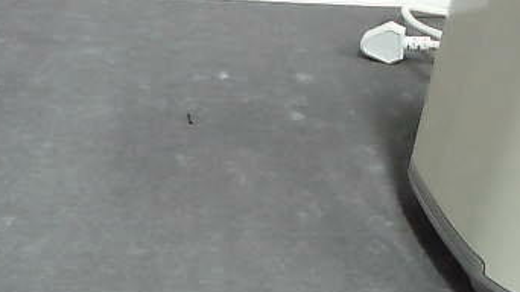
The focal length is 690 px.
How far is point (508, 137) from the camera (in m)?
0.286
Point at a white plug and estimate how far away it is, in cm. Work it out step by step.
Position in the image: (386, 44)
Edges: (392, 21), (404, 57)
Size in the image = √((404 − 392)² + (57 − 21)²) = 38 px
Actual size ≈ 3.2 cm
Depth = focal length × actual size / size in the image = 690 × 3.2 / 38 = 58.1 cm
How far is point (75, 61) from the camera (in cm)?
54.8
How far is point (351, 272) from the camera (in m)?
0.347
